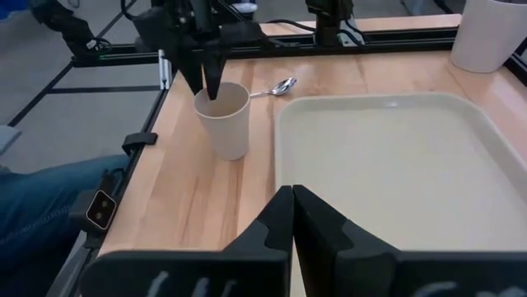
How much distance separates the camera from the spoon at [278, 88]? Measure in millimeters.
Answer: 540 millimeters
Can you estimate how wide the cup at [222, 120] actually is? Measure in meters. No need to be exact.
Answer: 0.07 meters
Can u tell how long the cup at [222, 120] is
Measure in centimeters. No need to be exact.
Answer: 11 centimeters
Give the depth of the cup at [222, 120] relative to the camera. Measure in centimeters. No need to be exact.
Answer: 35 centimeters
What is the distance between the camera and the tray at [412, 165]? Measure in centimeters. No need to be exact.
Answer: 40 centimeters
